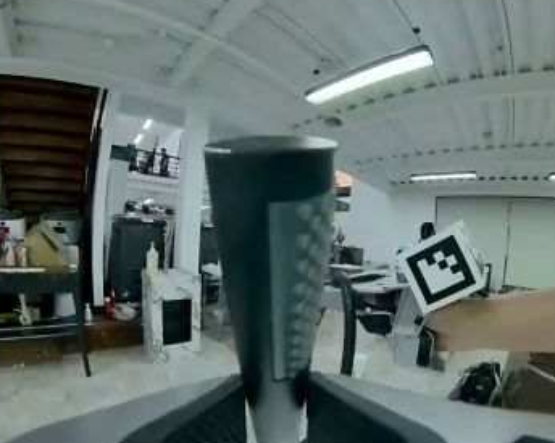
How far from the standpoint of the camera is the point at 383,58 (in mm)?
1615

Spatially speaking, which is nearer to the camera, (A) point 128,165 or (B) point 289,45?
(B) point 289,45

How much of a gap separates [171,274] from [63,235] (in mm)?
1634

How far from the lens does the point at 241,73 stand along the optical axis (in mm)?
2360

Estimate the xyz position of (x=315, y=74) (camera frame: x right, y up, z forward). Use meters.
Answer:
(0.381, 1.492, 2.317)

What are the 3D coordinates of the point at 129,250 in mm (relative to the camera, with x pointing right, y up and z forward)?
(-1509, -262, 2235)

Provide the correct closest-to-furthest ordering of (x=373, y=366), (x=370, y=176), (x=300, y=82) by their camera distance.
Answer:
(x=373, y=366)
(x=300, y=82)
(x=370, y=176)

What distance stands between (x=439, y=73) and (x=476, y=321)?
2.668 meters

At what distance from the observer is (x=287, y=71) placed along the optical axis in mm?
2304

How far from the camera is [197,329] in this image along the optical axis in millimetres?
2008

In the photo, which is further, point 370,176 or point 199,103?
point 370,176

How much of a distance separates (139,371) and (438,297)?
2.186 metres

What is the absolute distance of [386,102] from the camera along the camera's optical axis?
2.537 meters

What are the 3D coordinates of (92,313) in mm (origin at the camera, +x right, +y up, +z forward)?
(-1819, -847, 1907)

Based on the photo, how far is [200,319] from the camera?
2.650 m

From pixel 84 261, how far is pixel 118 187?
120.0cm

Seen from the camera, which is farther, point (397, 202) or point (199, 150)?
point (397, 202)

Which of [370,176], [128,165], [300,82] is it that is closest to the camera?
[300,82]

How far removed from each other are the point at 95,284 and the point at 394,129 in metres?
4.079

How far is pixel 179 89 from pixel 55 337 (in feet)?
8.375

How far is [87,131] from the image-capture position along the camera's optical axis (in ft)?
8.061

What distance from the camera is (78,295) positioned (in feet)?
4.514

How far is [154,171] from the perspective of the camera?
25.345 ft
